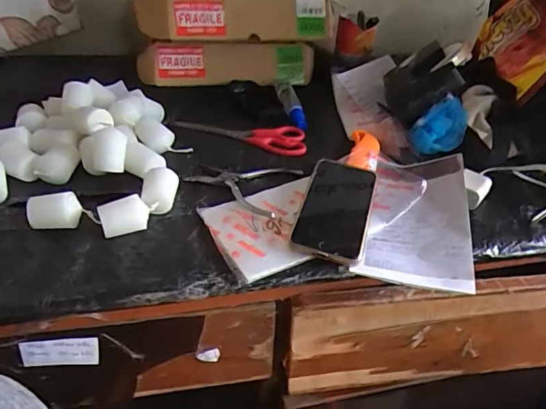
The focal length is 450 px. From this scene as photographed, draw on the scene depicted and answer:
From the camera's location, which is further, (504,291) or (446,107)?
(446,107)

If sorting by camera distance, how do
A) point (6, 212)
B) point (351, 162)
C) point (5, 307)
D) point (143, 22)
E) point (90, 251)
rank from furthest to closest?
point (143, 22), point (351, 162), point (6, 212), point (90, 251), point (5, 307)

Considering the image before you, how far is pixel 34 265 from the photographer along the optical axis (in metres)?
0.432

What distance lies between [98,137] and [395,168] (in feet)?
1.226

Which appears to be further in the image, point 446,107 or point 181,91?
point 181,91

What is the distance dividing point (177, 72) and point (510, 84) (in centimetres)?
52.2

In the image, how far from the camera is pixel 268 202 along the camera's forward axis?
0.533 meters

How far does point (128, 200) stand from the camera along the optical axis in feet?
1.585

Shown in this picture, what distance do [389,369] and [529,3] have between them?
0.602 m

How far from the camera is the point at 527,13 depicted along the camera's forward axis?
0.714 meters

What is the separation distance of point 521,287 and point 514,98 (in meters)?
0.325

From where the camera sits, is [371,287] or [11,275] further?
[371,287]

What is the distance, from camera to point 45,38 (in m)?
0.804

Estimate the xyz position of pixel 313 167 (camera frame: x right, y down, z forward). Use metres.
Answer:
(0.052, -0.047, 0.577)

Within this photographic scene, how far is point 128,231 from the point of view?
47.8cm

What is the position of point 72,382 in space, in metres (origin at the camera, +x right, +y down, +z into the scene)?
(-0.204, 0.181, 0.466)

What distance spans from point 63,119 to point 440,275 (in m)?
0.498

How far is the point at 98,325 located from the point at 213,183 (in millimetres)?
209

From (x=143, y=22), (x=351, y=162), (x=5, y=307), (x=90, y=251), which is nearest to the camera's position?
(x=5, y=307)

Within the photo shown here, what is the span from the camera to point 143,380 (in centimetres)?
48.4

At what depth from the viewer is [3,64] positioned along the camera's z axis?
776 mm

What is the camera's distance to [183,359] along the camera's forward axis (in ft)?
1.582

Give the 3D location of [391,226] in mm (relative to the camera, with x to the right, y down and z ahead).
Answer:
(137, 25, 520)
